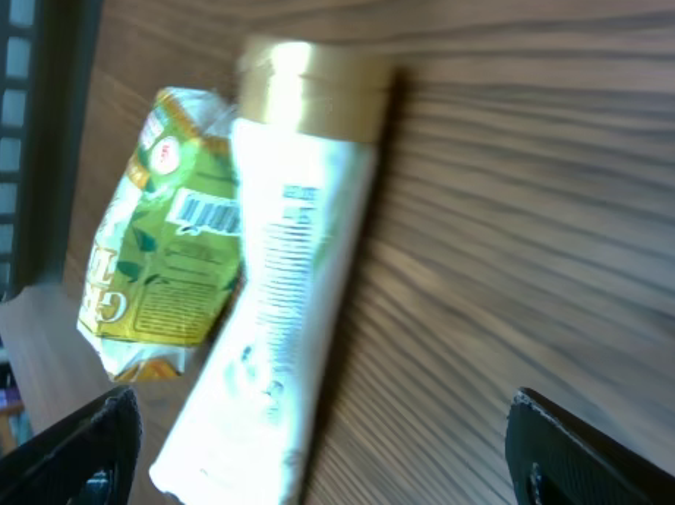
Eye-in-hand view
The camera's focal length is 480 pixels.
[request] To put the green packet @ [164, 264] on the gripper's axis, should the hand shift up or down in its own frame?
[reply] Down.
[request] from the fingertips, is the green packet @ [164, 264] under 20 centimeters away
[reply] Yes.
